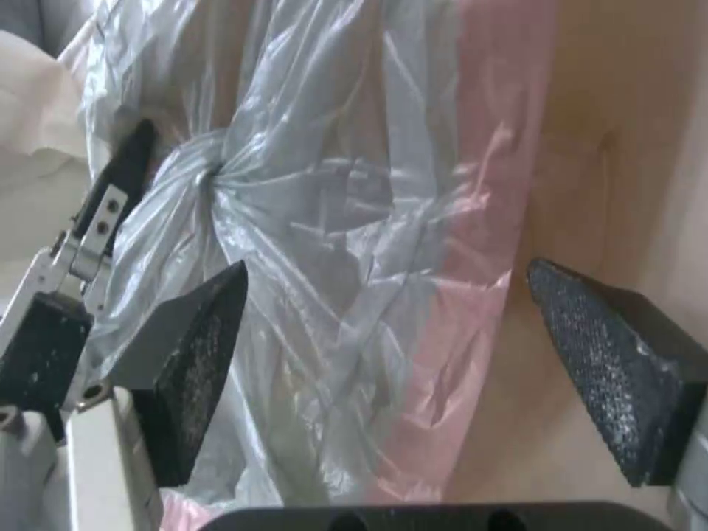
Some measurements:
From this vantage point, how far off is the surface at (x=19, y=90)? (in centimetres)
34.4 centimeters
